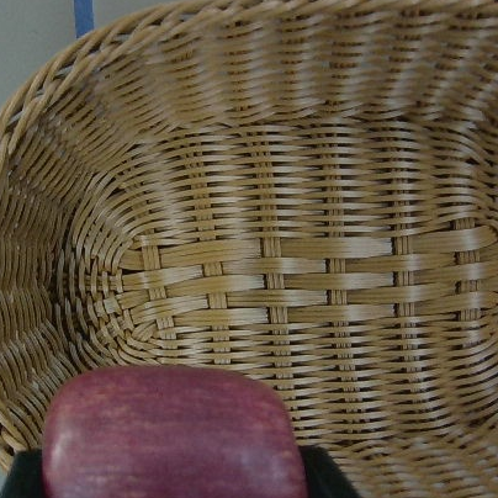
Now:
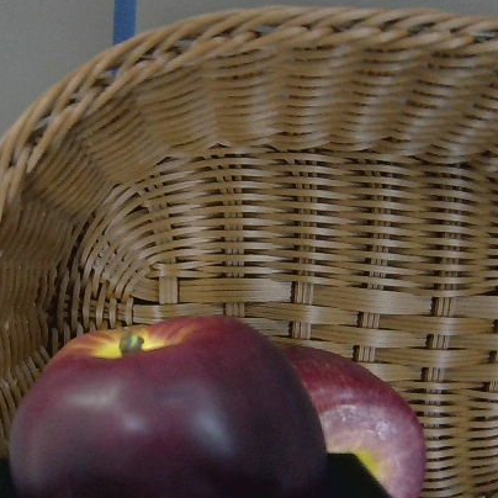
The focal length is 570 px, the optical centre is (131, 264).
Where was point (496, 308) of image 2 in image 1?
[454, 242]
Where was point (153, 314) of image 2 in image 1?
[140, 280]
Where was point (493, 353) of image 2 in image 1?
[459, 283]
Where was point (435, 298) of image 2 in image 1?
[394, 238]
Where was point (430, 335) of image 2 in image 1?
[396, 273]
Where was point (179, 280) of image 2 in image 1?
[159, 248]
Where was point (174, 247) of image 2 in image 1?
[151, 219]
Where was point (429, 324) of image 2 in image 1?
[393, 263]
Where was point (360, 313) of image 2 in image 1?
[327, 260]
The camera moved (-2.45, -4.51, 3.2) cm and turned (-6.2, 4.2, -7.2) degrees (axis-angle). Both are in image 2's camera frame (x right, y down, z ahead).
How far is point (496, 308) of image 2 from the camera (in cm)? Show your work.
In image 1: (454, 242)
Lens distortion: small
With the camera's turn undone = (454, 242) rotated by (6.2, -4.2, 7.2) degrees = (407, 219)
Shift in x = 407 − 496 = -89 px
Pixels from centre = 407 − 131 = 276 px
Depth = (focal length × move right − pixels from centre × move ahead) / shift = (570 × (-2.45) − 276 × 3.2) / (-89) = (-1396.5 − 883.2) / (-89) = -2279.7 / (-89) = 25.6 cm
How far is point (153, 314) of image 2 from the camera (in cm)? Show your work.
In image 1: (140, 280)
Lens distortion: small
With the camera's turn undone = (140, 280) rotated by (6.2, -4.2, 7.2) degrees = (100, 217)
Shift in y = 217 − 314 = -97 px
Pixels from centre = 217 − 264 = -47 px
Depth = (focal length × move down − pixels from centre × move ahead) / shift = (570 × (-4.51) − (-47) × 3.2) / (-97) = (-2570.7 − (-150.4)) / (-97) = -2420.3 / (-97) = 25.0 cm
